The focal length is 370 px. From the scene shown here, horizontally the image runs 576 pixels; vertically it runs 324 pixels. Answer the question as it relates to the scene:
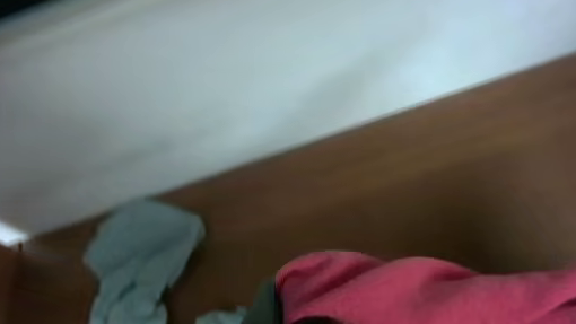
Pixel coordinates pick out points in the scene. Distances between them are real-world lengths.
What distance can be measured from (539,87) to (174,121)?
2.202ft

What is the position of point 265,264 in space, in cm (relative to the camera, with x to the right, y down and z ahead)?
(-3.7, 17.4, 61.8)

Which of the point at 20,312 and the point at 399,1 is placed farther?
the point at 20,312

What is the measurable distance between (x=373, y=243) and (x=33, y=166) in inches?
23.26

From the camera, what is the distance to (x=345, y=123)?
722mm

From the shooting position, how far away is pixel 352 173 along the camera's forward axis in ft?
2.22

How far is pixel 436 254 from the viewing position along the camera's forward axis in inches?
22.12

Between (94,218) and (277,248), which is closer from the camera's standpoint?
(277,248)

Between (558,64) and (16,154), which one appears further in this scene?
(558,64)

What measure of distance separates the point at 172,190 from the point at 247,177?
6.49 inches

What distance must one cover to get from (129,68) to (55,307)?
475mm

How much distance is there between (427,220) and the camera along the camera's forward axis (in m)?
0.59

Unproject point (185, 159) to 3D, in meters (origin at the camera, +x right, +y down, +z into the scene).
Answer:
(-0.195, -0.004, 0.702)

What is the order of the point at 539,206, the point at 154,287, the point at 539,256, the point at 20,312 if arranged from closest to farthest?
the point at 539,256
the point at 539,206
the point at 154,287
the point at 20,312

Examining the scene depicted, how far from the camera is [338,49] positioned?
57.5 centimetres

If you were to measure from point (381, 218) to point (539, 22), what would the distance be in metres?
0.43

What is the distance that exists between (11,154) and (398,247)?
64.5 centimetres

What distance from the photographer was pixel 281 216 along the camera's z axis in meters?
0.66

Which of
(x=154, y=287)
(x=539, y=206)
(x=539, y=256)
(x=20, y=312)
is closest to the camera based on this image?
(x=539, y=256)

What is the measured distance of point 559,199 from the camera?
22.14 inches

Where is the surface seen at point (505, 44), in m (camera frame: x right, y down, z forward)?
(0.385, -0.208, 0.644)

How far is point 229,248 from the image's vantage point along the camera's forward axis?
651 millimetres

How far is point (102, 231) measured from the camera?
2.373 feet
